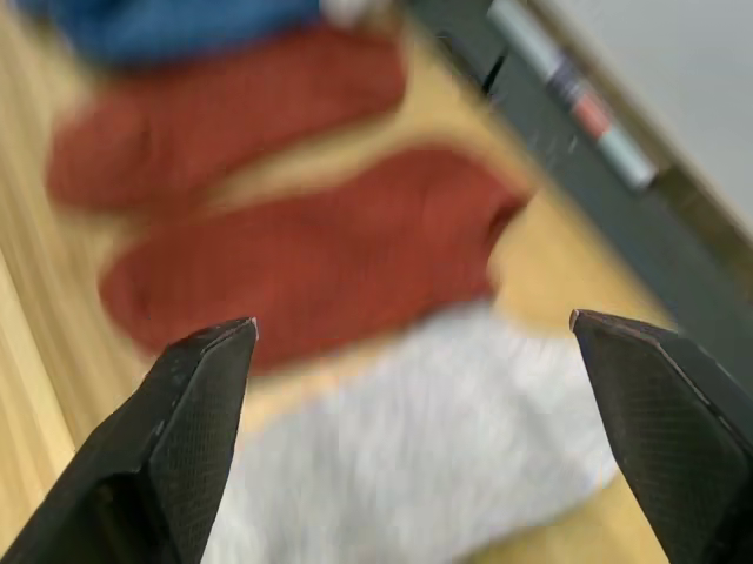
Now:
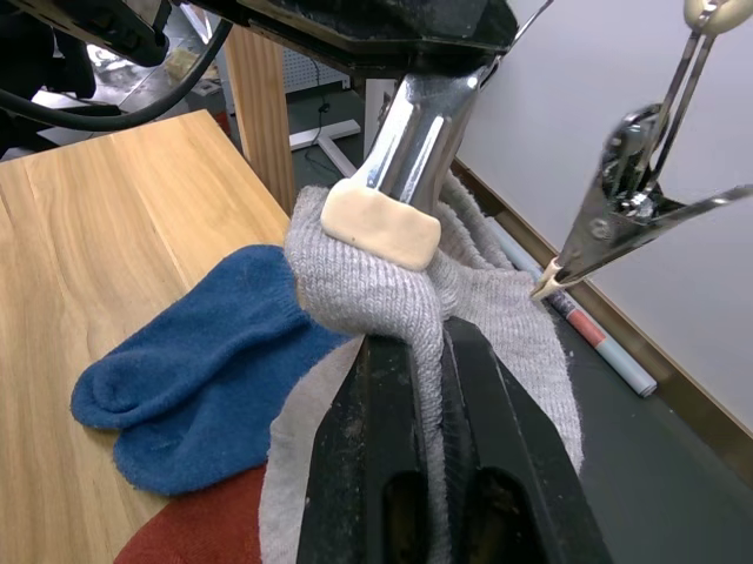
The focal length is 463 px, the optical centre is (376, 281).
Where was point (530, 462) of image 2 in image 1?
on the gripper
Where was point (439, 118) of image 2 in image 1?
out of view
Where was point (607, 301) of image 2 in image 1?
[620, 90]
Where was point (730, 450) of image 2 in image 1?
[713, 240]
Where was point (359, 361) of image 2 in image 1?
on the gripper
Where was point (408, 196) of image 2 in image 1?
out of view
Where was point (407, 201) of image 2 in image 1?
out of view
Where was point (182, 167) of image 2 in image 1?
out of view
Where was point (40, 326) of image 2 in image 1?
out of view
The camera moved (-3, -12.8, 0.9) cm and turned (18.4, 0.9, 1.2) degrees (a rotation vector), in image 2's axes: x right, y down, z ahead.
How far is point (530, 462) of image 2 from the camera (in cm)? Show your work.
In image 1: it moves with the camera, so can't triangulate
Depth by eye ~ 6.1 cm
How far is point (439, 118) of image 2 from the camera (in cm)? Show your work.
In image 1: out of view, so can't triangulate
Depth by eye ~ 9.2 cm
